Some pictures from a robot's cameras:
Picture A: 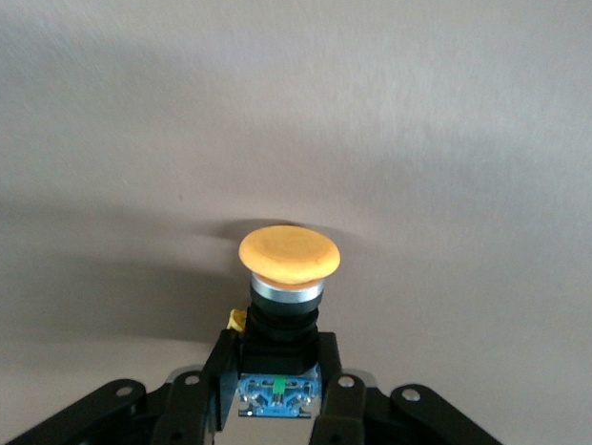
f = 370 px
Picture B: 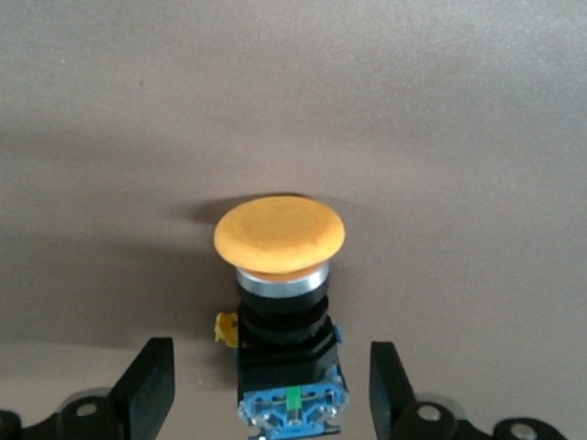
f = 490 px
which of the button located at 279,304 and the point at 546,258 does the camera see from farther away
The point at 546,258 is more distant.
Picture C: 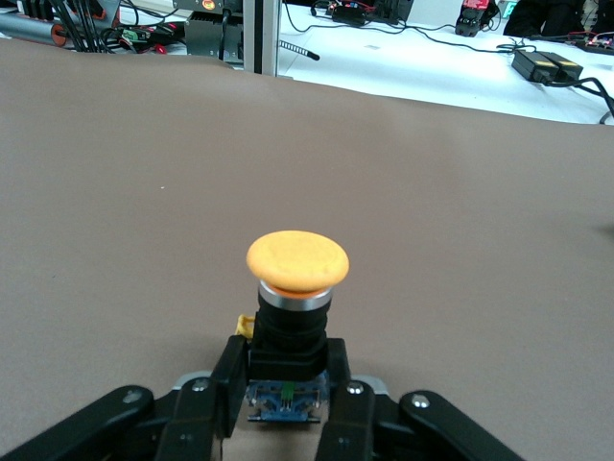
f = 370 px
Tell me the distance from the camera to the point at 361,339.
About 20.3 cm from the camera.
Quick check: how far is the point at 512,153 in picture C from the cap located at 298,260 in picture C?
roughly 37.3 cm
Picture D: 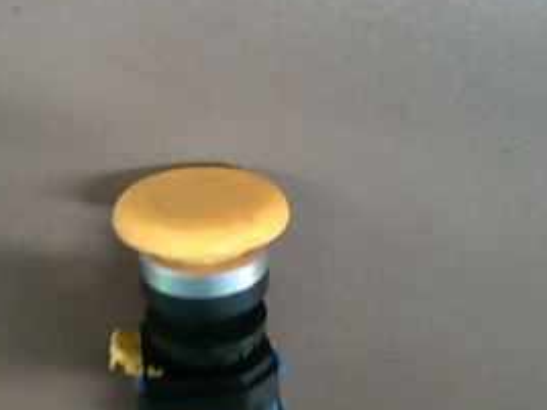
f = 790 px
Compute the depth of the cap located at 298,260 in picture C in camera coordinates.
It's roughly 13.7 cm from the lens.
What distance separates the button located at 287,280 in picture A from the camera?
13.3 cm or so.
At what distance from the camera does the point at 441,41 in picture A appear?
The point at 441,41 in picture A sits about 15.1 cm away.
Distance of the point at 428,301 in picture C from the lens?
Its depth is about 23.0 cm.
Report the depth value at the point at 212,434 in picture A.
Maybe 10.6 cm.
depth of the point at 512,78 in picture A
Its depth is about 16.0 cm.
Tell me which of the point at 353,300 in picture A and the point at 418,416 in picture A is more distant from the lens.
It would be the point at 353,300 in picture A.
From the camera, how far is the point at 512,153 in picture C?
I'd estimate 41.2 cm.
